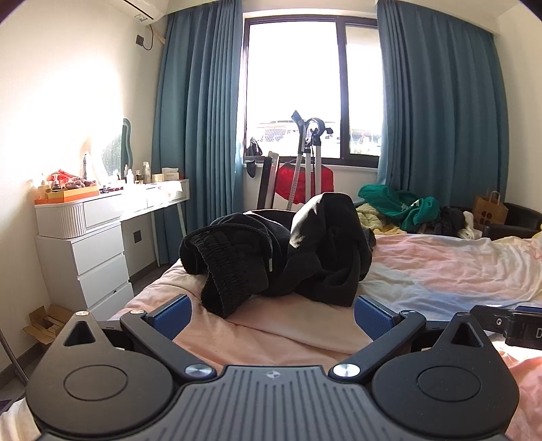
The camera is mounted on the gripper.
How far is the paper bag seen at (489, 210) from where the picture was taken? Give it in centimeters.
140.5

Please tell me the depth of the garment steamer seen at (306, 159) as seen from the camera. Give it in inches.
59.9

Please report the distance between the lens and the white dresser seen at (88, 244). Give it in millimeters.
979

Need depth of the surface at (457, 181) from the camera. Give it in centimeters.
165.5

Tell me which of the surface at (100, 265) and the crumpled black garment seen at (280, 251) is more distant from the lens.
surface at (100, 265)

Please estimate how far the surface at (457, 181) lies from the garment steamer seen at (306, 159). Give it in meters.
1.327

